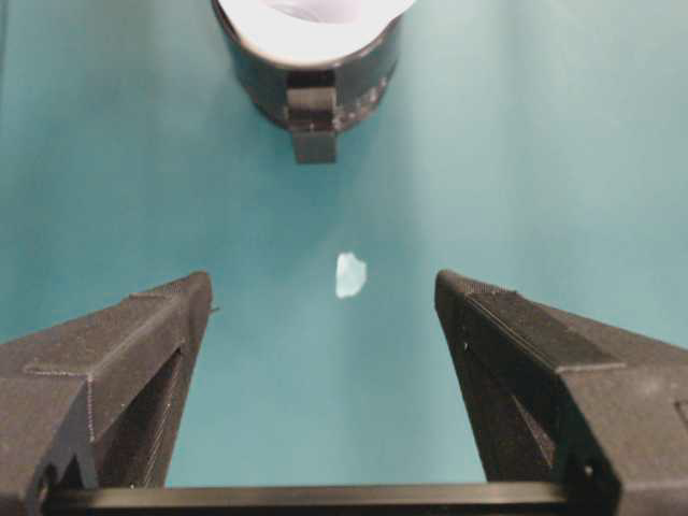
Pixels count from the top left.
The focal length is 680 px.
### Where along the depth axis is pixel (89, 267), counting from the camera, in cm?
Pixel (89, 267) sits about 28.7 cm away.

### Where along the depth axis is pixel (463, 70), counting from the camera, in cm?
Pixel (463, 70) sits about 30.5 cm away.

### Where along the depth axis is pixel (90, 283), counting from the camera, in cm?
Pixel (90, 283) sits about 28.5 cm away.

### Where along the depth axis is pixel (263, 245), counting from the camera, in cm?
Pixel (263, 245) sits about 28.7 cm away.

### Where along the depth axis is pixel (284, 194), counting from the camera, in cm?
Pixel (284, 194) sits about 29.3 cm away.

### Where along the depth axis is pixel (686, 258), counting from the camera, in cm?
Pixel (686, 258) sits about 28.0 cm away.

